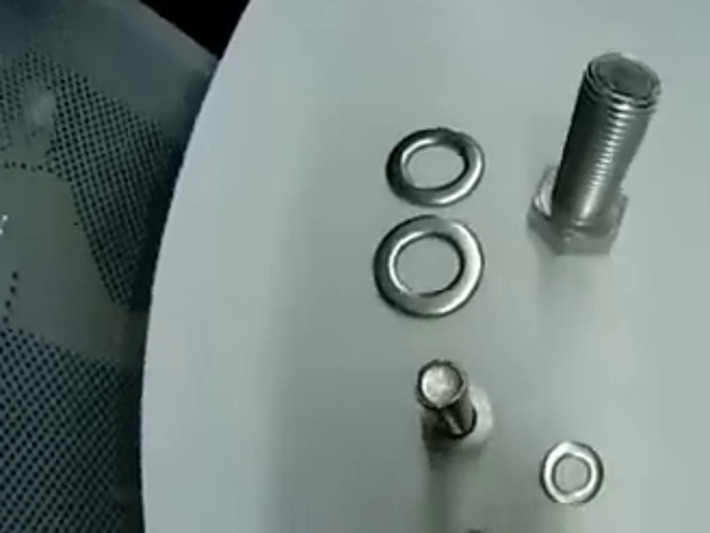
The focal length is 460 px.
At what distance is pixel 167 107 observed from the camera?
243 millimetres

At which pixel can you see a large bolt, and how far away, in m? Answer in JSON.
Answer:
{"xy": [594, 148], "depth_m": 0.107}

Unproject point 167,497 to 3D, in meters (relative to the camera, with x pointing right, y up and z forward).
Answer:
(-0.075, -0.079, 0.146)

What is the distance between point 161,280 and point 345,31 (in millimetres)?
156

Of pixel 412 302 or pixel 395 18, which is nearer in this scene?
pixel 412 302

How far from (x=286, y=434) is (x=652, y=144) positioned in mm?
183

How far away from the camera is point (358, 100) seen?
20.1cm

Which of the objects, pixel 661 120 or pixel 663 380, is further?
pixel 661 120

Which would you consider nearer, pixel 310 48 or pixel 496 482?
pixel 496 482

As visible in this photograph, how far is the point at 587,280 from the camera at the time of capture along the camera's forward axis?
0.142 meters

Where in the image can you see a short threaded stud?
[444, 397]

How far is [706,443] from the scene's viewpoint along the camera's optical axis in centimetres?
10.9

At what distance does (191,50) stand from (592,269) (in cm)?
24.7

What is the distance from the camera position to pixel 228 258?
180mm

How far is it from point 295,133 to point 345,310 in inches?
3.55

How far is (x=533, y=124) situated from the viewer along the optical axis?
17.5 cm

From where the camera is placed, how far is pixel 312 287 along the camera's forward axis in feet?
0.540

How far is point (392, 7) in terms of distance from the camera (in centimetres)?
23.2

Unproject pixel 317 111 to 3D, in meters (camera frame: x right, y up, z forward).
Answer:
(-0.020, 0.071, 0.204)
